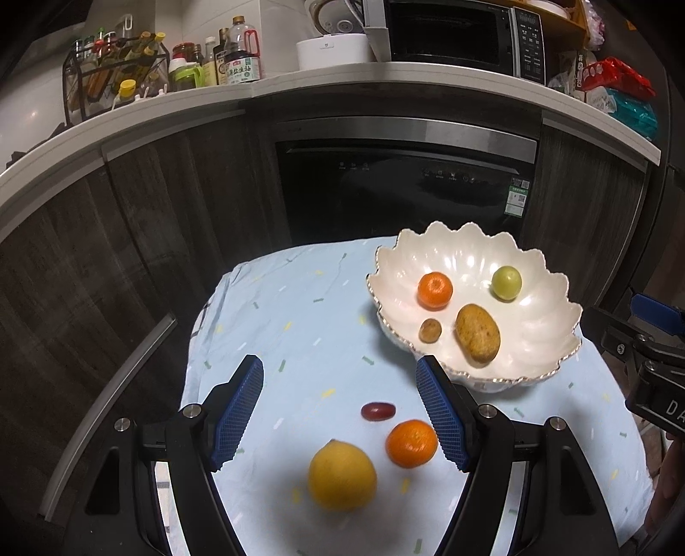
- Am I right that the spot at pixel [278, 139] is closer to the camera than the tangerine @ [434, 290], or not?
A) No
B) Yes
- A)
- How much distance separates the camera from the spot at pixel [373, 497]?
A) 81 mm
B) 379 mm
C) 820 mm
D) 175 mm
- D)
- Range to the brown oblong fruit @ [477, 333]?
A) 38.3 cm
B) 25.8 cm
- B)
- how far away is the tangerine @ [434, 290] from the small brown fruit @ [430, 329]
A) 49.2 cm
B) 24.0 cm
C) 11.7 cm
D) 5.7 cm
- D)
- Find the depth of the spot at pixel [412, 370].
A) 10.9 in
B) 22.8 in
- A)
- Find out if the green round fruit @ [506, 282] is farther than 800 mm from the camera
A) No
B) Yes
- A)
